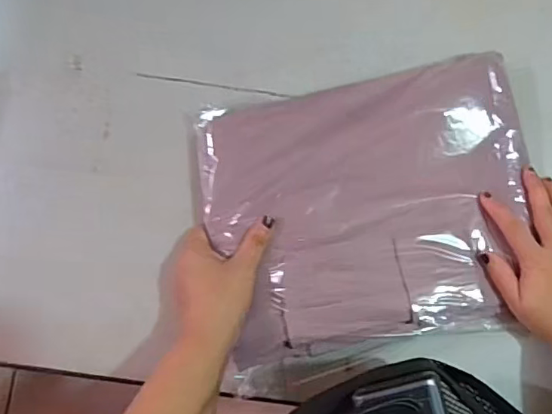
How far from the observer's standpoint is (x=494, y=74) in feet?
1.542

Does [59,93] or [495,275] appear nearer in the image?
[495,275]

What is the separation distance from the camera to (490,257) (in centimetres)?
45.2

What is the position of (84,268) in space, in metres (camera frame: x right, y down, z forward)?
(-0.180, 0.060, 0.550)

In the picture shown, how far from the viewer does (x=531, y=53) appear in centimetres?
49.6

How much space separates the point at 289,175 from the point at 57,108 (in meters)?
0.252

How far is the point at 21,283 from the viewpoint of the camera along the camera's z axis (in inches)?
21.70

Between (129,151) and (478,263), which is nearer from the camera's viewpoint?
(478,263)

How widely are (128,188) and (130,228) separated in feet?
0.131

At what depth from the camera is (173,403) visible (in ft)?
1.286

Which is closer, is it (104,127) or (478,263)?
(478,263)

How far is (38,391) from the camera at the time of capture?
4.305 ft

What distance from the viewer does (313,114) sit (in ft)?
1.625

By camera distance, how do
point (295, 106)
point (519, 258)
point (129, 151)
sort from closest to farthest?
point (519, 258), point (295, 106), point (129, 151)

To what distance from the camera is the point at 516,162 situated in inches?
18.30

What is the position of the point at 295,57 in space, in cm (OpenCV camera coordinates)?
(2.3, -15.3, 54.8)

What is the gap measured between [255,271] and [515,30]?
35.2 centimetres

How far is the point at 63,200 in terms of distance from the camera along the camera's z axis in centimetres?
56.5

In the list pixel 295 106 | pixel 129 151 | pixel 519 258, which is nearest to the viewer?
pixel 519 258

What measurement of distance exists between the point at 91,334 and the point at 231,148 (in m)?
0.220

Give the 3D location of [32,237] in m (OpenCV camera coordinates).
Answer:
(-0.230, 0.030, 0.560)

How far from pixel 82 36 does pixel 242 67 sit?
0.165 m

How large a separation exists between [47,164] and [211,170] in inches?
6.89
